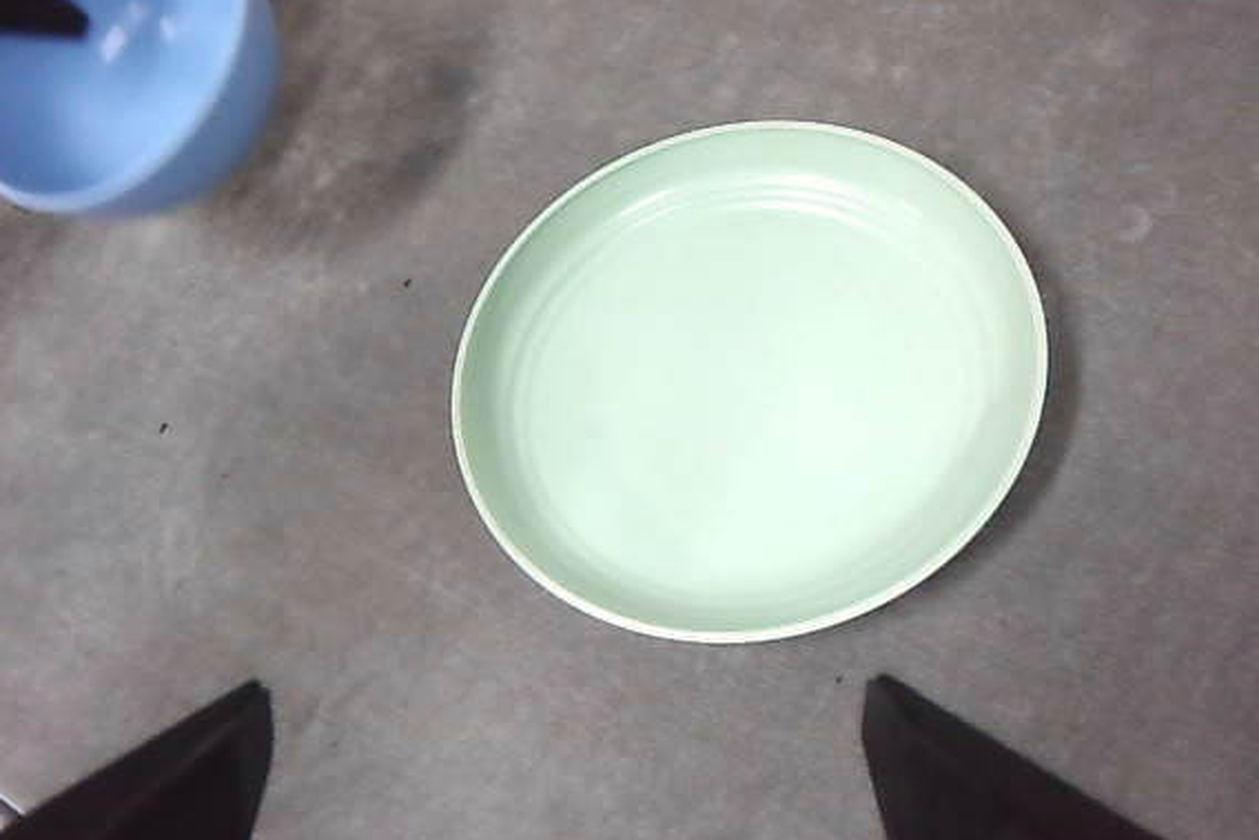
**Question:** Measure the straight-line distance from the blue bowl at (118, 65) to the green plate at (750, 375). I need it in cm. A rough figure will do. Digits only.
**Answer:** 32

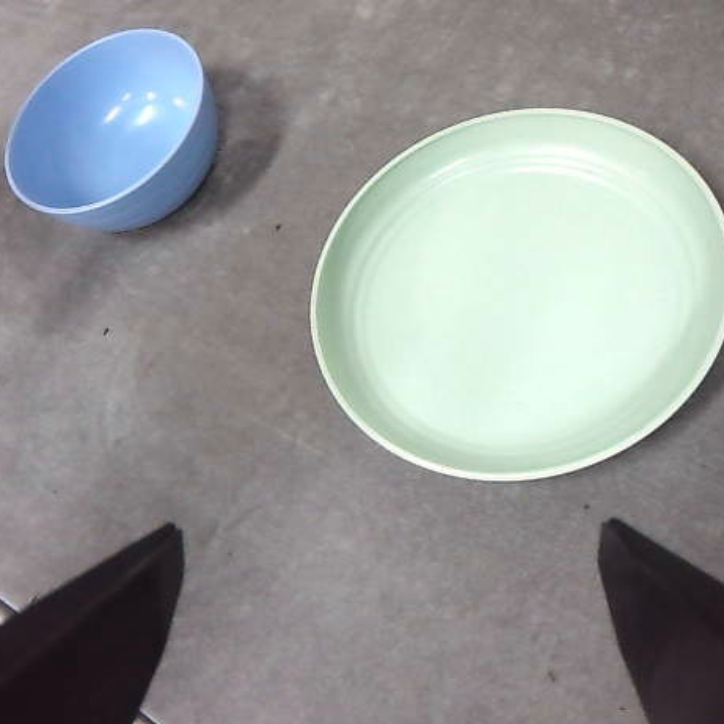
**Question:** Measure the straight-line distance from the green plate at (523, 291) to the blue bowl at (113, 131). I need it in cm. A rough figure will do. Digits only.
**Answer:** 31

